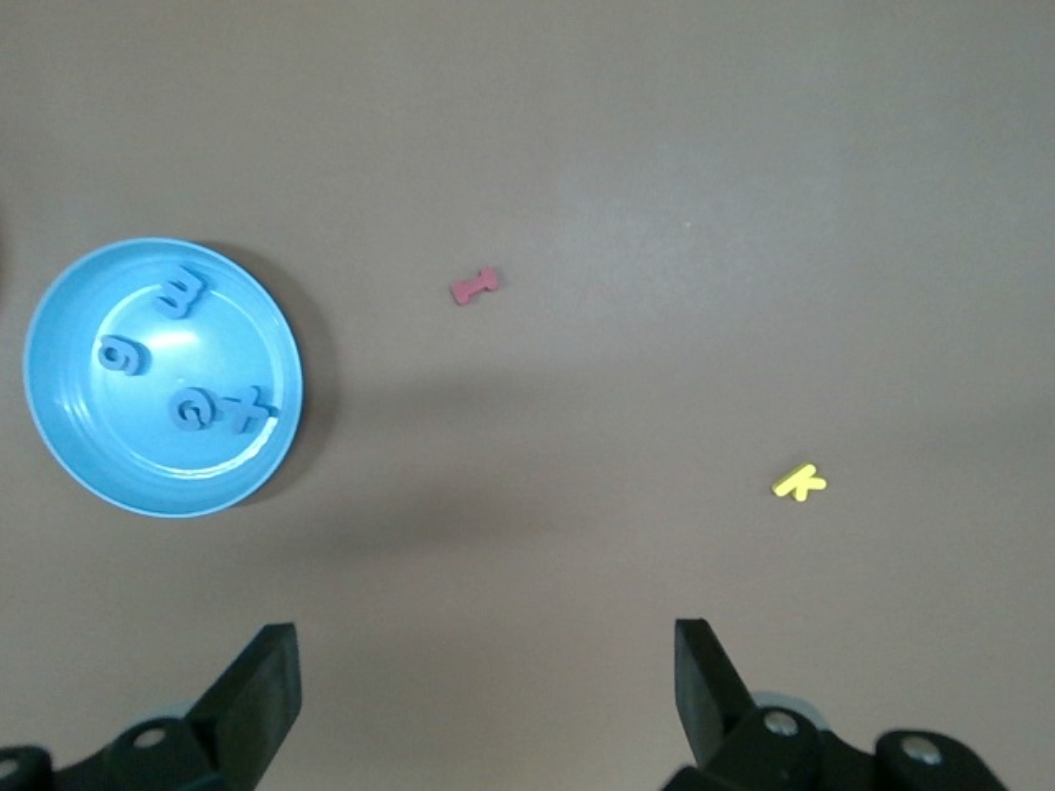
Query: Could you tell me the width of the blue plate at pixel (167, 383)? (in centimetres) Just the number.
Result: 19.9
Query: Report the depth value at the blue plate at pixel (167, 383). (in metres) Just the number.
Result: 0.464
